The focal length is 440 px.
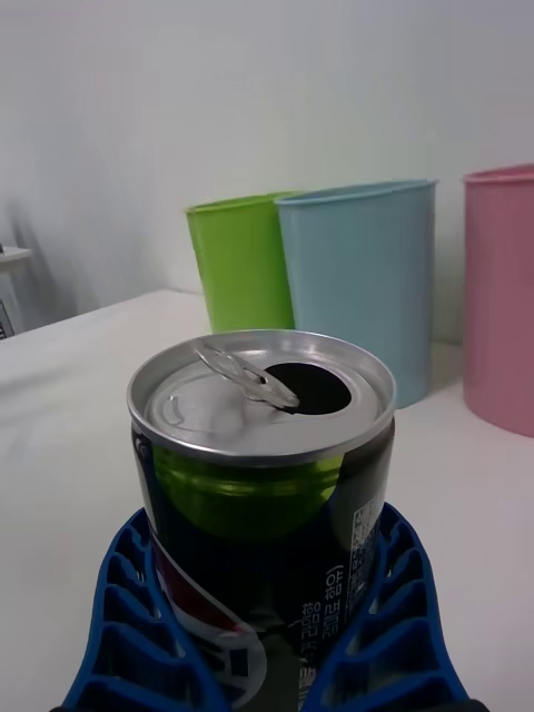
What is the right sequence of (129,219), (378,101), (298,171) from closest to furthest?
(378,101)
(298,171)
(129,219)

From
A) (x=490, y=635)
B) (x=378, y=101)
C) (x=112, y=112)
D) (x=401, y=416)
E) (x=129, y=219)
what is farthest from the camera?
(x=129, y=219)

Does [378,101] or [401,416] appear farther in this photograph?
[378,101]

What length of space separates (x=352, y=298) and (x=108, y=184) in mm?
1035

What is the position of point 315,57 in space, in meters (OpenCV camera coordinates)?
(0.073, -0.416, 0.595)

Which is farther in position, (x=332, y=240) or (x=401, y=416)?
(x=401, y=416)

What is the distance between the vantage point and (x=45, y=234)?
1.80m

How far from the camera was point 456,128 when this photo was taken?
0.50m

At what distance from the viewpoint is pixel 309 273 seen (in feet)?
1.41

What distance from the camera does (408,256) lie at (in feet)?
1.32

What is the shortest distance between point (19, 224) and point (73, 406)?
1.84m

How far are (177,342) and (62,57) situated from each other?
91.8 cm

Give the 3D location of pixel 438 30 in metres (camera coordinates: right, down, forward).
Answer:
(0.193, -0.361, 0.474)

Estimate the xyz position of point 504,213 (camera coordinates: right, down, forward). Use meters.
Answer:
(0.188, -0.114, 0.336)

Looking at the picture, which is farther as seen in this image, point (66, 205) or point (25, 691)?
point (66, 205)

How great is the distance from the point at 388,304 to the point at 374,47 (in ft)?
1.15

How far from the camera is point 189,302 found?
103.0 centimetres

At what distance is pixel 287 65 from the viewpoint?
63.4 cm

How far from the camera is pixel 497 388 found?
0.40 m

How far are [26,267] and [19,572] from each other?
7.503ft

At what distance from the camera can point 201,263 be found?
555mm

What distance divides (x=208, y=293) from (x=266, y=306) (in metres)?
0.08

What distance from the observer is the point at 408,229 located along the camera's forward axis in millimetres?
393
